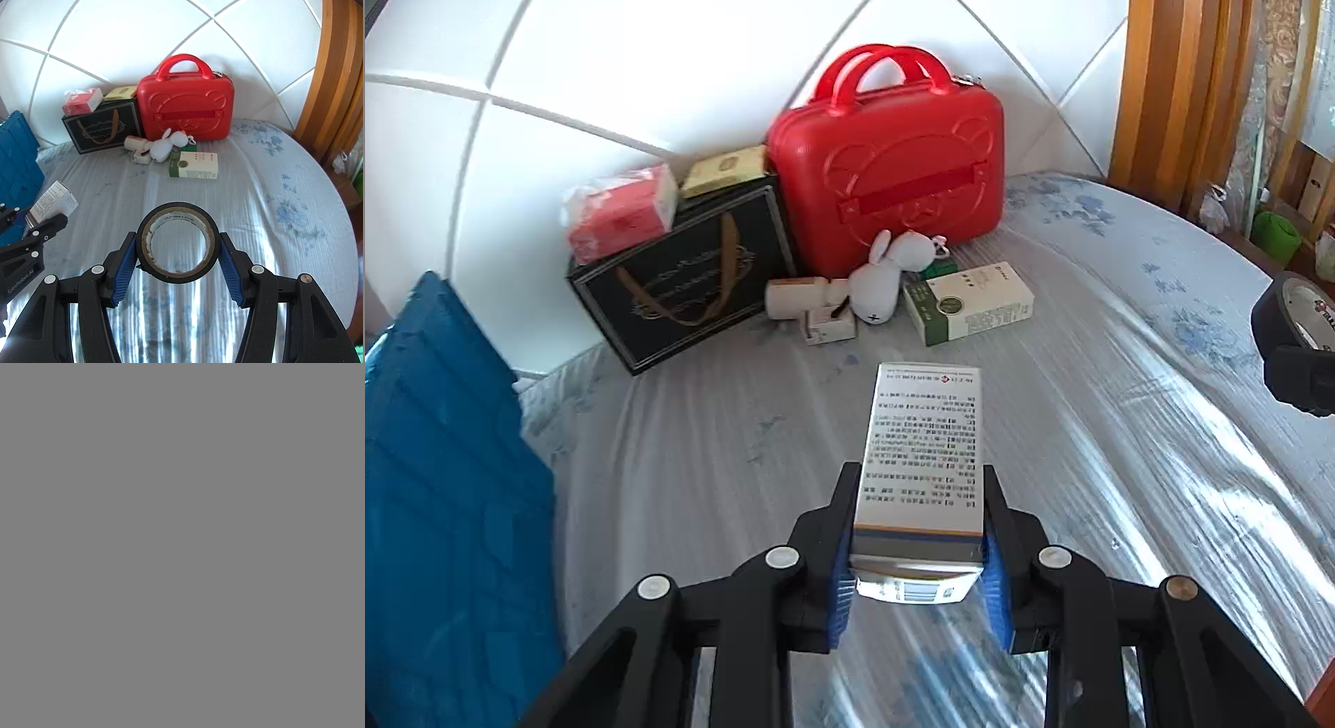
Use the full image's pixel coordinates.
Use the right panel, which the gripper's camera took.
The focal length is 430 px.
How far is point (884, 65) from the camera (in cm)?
48.5
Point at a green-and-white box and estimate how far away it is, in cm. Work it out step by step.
Location: (969, 302)
Edges: (910, 317), (1029, 287)
Size in pixels = sqrt((1029 - 910)**2 + (317 - 287)**2) = 123 px
Actual size ~ 14.8 cm
Depth = focal length * actual size / size in pixels = 430 * 14.8 / 123 = 51.7 cm
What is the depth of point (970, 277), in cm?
51.4
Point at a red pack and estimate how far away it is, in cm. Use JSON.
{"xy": [625, 213], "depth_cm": 34.0}
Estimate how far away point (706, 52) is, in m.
0.382
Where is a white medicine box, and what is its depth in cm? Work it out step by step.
Location: (923, 446)
Edges: (860, 479), (984, 487)
Size in pixels = sqrt((984 - 860)**2 + (487 - 479)**2) = 124 px
Actual size ~ 3.0 cm
Depth = focal length * actual size / size in pixels = 430 * 3.0 / 124 = 10.4 cm
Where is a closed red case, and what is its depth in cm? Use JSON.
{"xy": [894, 160], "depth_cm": 45.4}
